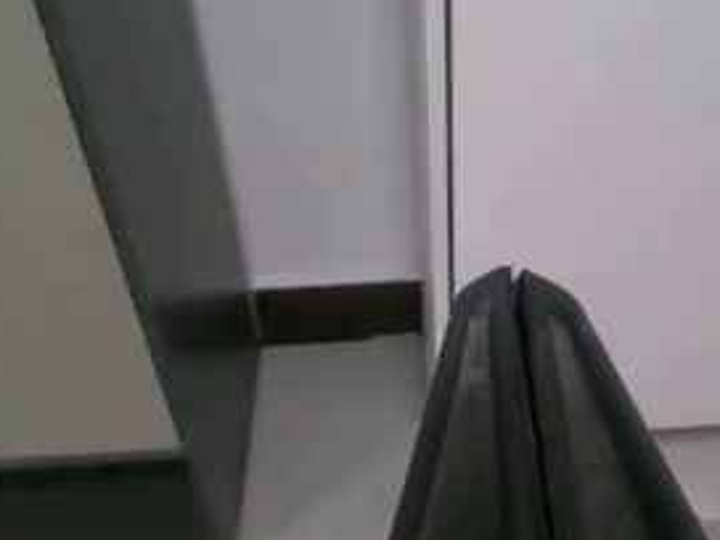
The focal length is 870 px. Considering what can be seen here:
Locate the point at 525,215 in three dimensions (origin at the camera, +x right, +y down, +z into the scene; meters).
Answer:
(0.099, -0.032, 0.513)

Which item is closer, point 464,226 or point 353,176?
point 464,226

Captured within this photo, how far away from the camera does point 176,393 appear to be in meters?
0.613

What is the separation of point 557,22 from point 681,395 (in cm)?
30.9

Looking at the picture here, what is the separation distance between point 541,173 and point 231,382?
40.0cm

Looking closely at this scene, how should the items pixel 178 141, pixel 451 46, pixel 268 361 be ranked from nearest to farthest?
pixel 451 46 → pixel 178 141 → pixel 268 361

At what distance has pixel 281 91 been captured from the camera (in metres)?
0.778

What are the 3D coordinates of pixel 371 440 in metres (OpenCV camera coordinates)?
(0.012, 0.165, 0.829)

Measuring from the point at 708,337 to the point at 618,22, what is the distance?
24.4 cm

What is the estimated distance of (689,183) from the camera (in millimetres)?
497

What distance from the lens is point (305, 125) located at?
0.797 meters

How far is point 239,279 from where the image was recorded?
33.55 inches

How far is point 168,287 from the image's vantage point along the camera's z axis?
606 mm

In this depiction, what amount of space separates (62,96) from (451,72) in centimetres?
20.3

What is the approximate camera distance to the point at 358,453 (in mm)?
816

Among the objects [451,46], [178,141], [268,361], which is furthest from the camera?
[268,361]

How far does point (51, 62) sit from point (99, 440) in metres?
0.291

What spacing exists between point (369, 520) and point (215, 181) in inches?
12.81

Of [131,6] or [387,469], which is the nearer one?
[131,6]

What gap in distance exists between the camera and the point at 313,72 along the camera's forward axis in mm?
767

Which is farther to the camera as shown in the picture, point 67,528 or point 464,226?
point 67,528

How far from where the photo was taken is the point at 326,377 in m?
0.904

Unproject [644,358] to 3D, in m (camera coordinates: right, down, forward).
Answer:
(0.199, 0.062, 0.585)
